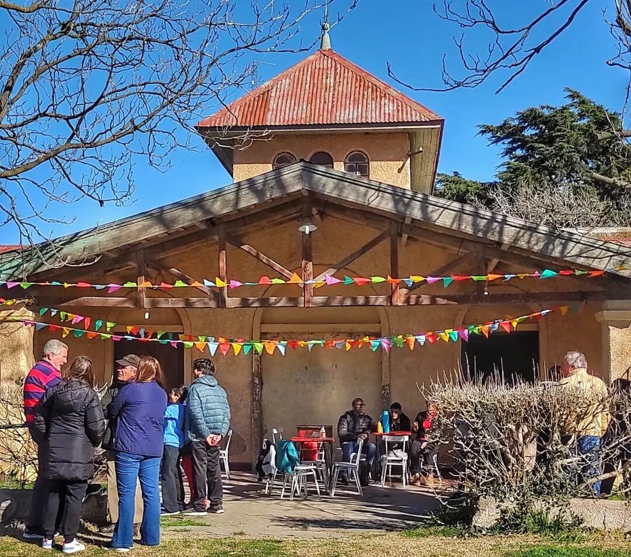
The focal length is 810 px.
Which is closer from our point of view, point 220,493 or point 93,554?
point 93,554

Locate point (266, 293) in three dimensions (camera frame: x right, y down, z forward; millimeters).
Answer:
(-808, 242, 13383)

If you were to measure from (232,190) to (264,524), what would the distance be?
417 cm

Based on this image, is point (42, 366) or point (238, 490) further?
point (238, 490)

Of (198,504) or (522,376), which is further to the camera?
(522,376)

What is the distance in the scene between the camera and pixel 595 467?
7.21 m

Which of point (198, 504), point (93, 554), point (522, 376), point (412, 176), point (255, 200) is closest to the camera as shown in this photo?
point (93, 554)

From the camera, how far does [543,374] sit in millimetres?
12180

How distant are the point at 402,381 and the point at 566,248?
4375 mm

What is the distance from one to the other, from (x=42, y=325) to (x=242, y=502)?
3.57 metres

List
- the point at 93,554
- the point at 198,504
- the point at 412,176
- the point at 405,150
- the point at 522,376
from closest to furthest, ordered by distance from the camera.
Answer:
1. the point at 93,554
2. the point at 198,504
3. the point at 522,376
4. the point at 405,150
5. the point at 412,176

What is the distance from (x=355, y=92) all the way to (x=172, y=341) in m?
9.05

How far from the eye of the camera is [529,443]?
7.06m

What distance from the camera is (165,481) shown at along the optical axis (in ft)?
28.0

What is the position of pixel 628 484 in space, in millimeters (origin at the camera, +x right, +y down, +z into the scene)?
(2815, 1856, 7270)

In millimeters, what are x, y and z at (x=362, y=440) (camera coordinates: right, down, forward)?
(637, 2199, 10938)

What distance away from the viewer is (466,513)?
24.5ft

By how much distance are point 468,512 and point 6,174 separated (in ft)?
17.7

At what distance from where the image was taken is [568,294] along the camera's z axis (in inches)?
406

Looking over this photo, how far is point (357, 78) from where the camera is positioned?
1881 cm

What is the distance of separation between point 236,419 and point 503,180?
794 inches

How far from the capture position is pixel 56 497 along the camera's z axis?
667 centimetres

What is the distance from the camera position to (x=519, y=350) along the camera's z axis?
1343 cm
